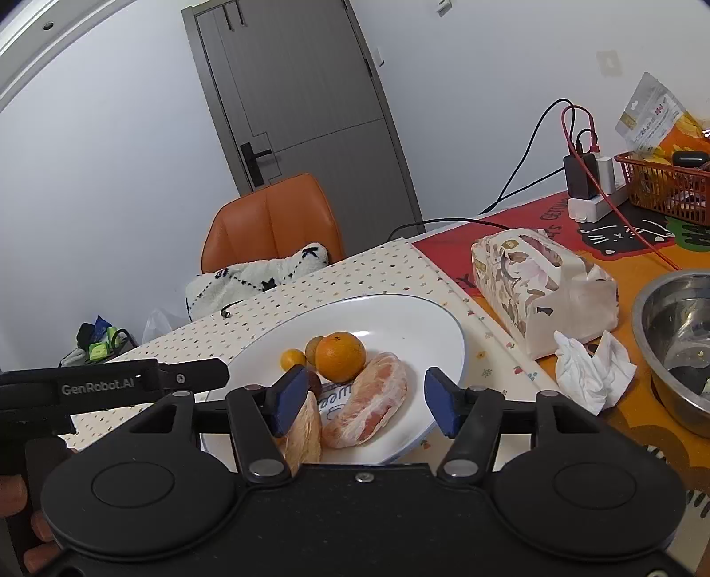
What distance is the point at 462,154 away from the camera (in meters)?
1.11

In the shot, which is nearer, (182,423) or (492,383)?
(182,423)

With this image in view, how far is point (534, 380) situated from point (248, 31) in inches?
74.69

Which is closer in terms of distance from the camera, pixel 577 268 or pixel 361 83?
pixel 577 268

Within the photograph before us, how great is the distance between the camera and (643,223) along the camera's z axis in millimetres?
338

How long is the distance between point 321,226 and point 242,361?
1.984 ft

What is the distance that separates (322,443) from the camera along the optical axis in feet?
0.65

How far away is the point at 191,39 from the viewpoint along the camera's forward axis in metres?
1.17

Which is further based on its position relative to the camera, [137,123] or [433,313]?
[137,123]

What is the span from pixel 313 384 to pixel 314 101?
1.63 meters

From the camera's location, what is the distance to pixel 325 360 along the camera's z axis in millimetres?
250

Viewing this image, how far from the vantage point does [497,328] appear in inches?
10.25

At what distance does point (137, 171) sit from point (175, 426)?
1.86 m

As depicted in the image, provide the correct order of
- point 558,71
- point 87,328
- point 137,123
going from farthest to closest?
1. point 87,328
2. point 137,123
3. point 558,71

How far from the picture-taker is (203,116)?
4.484 feet

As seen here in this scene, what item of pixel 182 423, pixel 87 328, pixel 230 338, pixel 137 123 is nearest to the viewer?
pixel 182 423

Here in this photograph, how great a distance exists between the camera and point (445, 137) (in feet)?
3.84

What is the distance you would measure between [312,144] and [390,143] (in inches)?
16.30

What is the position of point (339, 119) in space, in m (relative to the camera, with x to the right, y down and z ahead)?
(-0.130, -0.890, 1.536)

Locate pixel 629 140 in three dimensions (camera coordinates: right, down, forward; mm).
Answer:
(456, -263, 389)

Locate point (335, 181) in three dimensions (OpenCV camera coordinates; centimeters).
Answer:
(-15.4, -57.8, 164.7)

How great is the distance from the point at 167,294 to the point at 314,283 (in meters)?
1.53

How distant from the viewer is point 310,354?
28.0 cm
